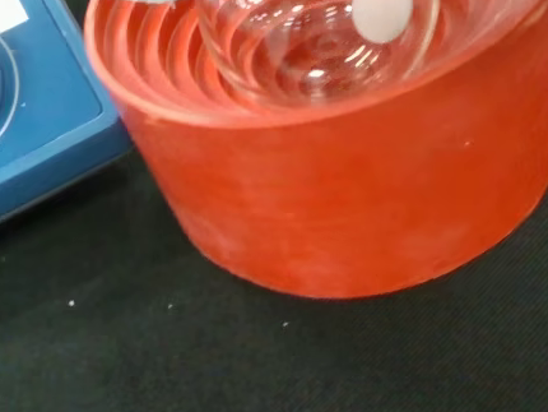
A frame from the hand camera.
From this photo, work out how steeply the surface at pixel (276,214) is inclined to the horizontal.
88°.
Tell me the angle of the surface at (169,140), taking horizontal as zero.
90°.
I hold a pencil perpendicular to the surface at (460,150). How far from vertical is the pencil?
87°.
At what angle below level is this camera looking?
48°.
